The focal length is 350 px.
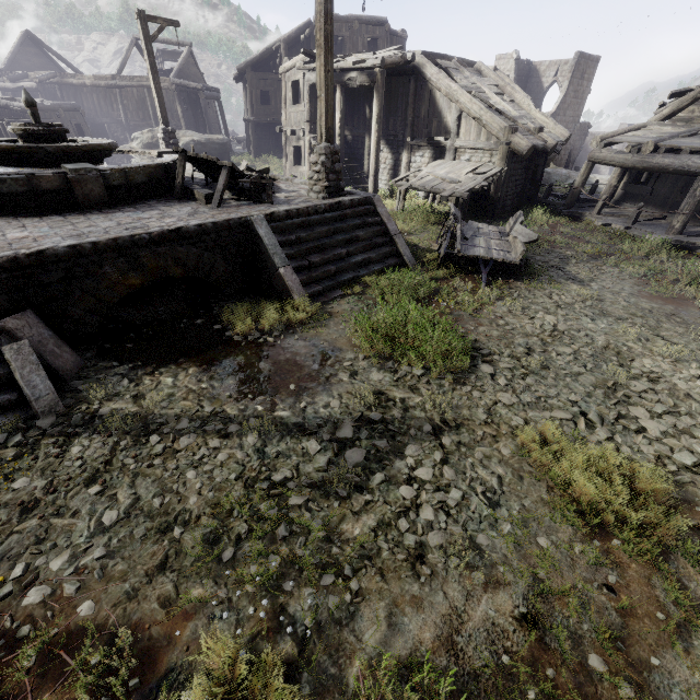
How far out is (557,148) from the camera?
15.1 metres

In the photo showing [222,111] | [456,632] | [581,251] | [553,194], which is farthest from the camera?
[222,111]

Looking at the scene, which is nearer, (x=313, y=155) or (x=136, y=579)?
(x=136, y=579)

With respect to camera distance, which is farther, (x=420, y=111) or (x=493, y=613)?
(x=420, y=111)

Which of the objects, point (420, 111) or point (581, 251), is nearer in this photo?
point (581, 251)

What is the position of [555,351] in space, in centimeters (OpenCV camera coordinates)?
(364, 3, 621)

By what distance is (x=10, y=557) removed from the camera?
10.2ft

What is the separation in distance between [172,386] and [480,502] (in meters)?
4.36

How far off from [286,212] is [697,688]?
8.49m

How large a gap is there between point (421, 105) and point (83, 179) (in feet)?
46.1

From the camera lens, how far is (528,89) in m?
33.0

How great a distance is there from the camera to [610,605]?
9.70ft

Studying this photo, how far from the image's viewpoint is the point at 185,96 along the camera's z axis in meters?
30.1

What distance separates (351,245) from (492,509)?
6.76 meters

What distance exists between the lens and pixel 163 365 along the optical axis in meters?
5.52

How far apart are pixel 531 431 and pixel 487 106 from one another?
604 inches

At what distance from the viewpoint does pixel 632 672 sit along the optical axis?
2607 mm

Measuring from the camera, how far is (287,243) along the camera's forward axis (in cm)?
761

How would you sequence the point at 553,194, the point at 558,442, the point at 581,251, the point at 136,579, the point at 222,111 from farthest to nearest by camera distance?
the point at 222,111 → the point at 553,194 → the point at 581,251 → the point at 558,442 → the point at 136,579

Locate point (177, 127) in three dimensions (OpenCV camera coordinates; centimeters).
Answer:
(-1472, -1902, 2991)

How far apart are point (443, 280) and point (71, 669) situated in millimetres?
8652

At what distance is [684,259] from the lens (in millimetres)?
10547

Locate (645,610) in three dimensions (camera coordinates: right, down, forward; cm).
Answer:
(247, 218, 293)
